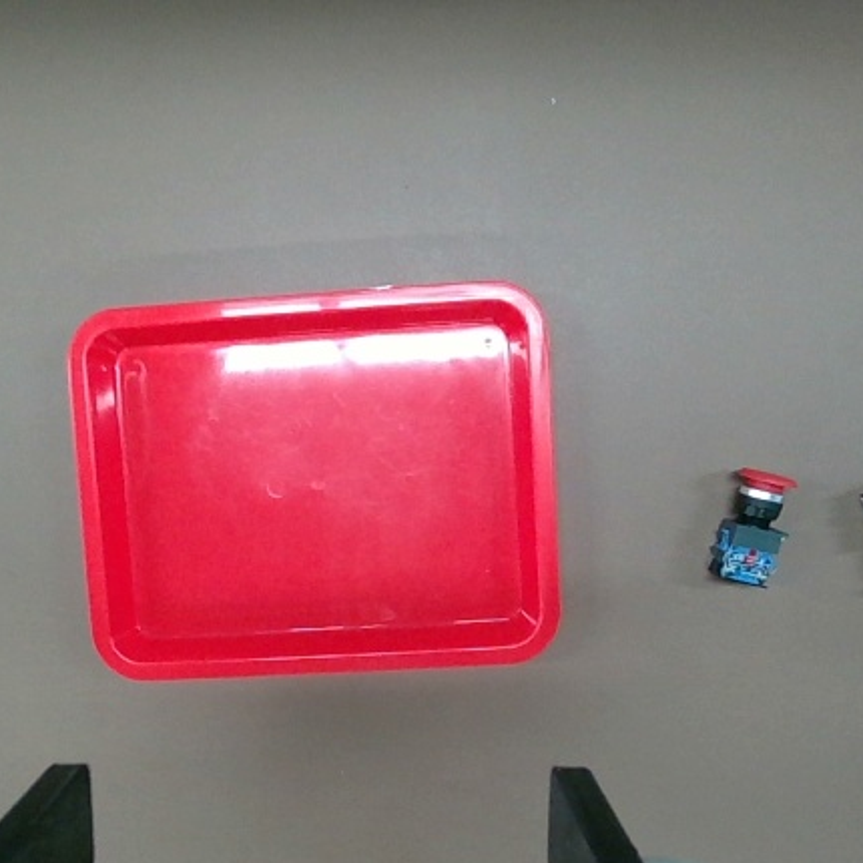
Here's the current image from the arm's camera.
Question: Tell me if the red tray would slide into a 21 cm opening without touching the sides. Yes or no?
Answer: No.

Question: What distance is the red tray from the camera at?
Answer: 56.9 cm.

